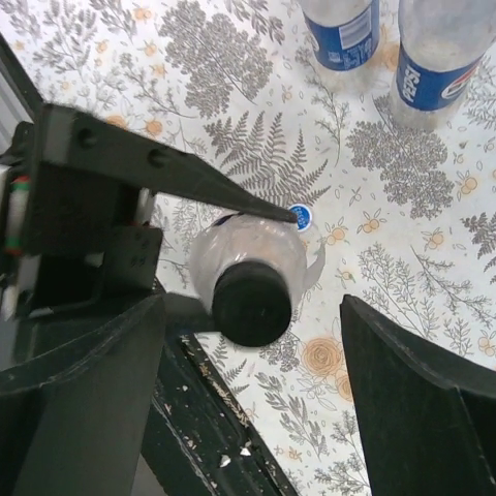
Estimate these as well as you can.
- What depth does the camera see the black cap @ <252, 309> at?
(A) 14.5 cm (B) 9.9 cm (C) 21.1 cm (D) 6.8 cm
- A
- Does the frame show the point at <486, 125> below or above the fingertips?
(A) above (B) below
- A
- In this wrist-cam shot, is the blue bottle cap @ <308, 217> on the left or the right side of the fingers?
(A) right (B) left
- A
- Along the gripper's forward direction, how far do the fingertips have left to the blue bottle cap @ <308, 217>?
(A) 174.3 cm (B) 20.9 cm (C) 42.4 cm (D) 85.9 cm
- B
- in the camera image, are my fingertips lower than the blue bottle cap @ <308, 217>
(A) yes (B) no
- A
